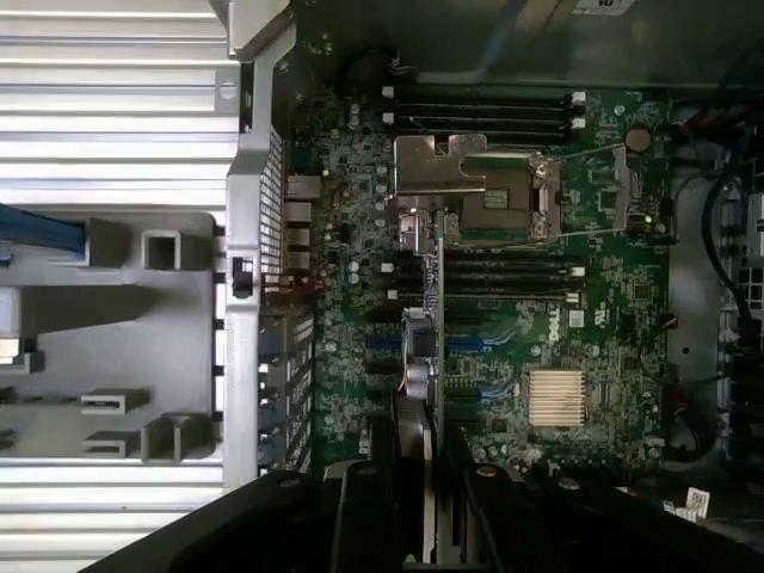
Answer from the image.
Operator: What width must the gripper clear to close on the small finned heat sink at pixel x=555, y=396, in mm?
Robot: about 44 mm
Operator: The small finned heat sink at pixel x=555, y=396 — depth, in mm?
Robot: about 371 mm
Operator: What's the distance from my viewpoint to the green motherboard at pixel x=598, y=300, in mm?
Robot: about 373 mm
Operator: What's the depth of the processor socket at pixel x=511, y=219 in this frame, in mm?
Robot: about 370 mm
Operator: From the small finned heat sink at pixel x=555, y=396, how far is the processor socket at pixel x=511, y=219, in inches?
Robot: about 5.7 in
